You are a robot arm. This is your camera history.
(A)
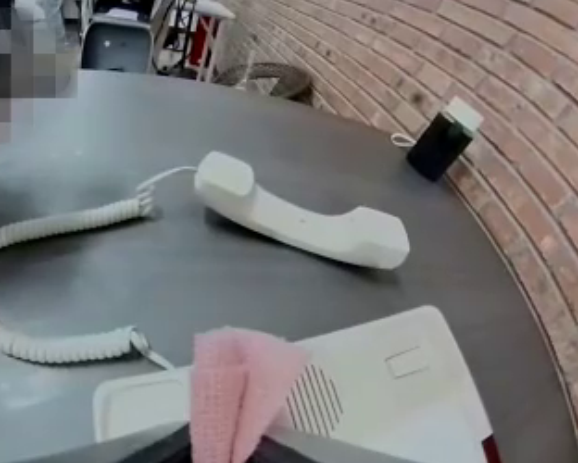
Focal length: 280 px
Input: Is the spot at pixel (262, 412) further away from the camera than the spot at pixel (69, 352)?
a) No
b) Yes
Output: a
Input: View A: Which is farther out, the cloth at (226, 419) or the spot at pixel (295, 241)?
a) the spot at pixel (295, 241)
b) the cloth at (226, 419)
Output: a
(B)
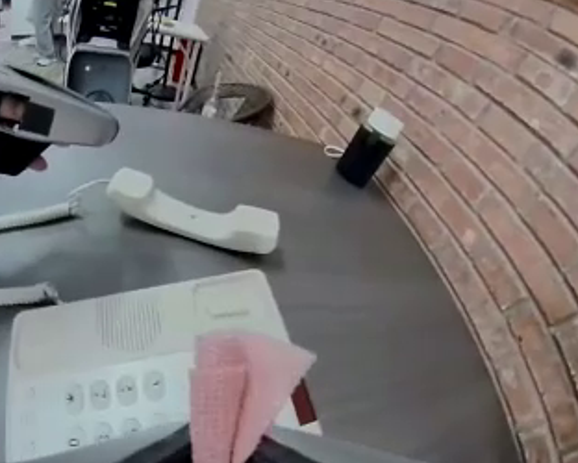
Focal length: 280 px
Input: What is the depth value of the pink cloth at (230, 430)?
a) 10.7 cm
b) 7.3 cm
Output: b
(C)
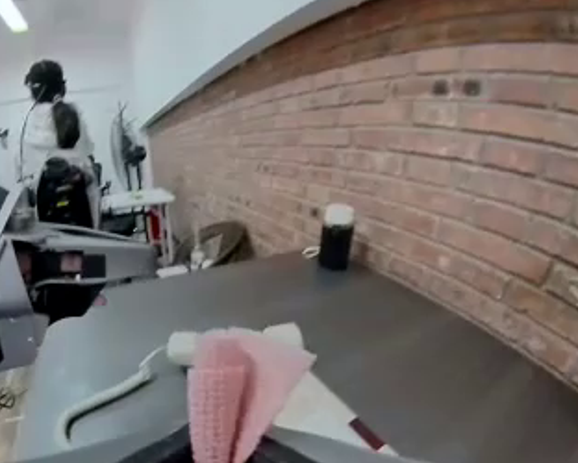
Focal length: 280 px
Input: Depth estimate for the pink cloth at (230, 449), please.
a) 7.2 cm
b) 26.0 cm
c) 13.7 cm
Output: a
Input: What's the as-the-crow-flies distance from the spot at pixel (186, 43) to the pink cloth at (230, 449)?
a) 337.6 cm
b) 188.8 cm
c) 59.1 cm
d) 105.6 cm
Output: b
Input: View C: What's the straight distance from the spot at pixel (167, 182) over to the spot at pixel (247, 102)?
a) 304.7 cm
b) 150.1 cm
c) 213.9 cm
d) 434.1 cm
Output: c
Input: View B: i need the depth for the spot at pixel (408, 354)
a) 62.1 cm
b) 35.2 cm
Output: b
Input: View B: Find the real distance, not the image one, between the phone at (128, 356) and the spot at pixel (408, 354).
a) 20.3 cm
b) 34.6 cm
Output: b
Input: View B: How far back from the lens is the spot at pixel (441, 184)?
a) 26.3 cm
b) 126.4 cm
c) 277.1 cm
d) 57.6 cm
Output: d
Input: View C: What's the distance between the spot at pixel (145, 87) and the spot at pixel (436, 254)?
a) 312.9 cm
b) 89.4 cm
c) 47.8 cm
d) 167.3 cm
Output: a
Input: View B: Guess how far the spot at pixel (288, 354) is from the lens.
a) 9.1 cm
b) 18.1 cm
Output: a
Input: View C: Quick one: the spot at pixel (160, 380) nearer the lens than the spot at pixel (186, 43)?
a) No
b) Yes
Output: b
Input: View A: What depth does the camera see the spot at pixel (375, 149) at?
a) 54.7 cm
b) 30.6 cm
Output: a
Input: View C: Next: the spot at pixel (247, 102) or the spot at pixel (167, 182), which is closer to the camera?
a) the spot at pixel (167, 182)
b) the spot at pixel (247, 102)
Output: b
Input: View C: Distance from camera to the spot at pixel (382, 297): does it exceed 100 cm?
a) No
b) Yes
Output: a
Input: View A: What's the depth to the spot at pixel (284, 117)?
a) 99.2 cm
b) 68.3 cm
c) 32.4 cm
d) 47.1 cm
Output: d
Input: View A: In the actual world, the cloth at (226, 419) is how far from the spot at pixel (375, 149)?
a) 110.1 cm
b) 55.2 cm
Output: b
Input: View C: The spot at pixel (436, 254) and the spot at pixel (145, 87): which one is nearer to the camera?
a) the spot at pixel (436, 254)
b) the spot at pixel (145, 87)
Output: a
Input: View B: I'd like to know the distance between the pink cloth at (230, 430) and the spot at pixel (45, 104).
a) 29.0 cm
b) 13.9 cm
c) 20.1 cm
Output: c
